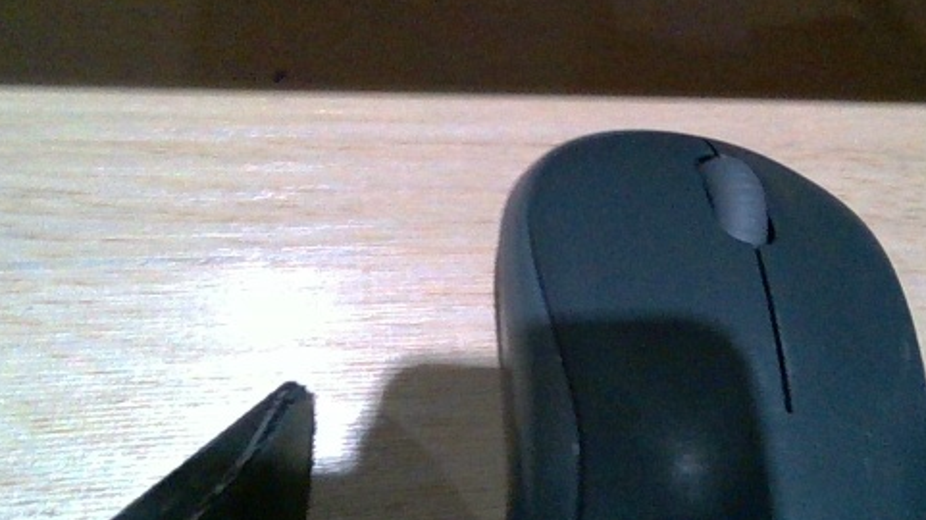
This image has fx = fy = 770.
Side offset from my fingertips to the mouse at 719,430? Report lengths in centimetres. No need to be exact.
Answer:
Right 1 cm.
